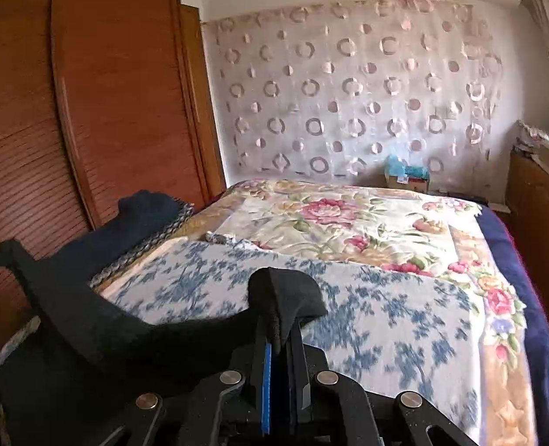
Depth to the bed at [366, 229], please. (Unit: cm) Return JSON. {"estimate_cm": 112}
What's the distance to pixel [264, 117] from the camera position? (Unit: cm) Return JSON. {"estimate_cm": 224}
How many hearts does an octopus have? Three hearts
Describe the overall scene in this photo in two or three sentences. A bedroom is seen from a robot's wrist or hand-held gripper, with a bed covered in floral fabrics, some of them blue and white and some with pink flowers. Dark fabric is bunched up at the gripper in the foreground, and more dark cloth lies on the left side of the bed. Brown wooden panels stand on the left, and the pale surface behind the bed has a pattern of rings.
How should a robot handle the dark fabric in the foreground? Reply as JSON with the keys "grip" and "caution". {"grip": "pinch a fold of the fabric gently but firmly", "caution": "lift slowly so it does not snag or drag the bedding"}
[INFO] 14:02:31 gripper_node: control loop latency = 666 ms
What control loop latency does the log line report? 666 ms
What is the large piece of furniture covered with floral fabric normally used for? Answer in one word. Sleeping
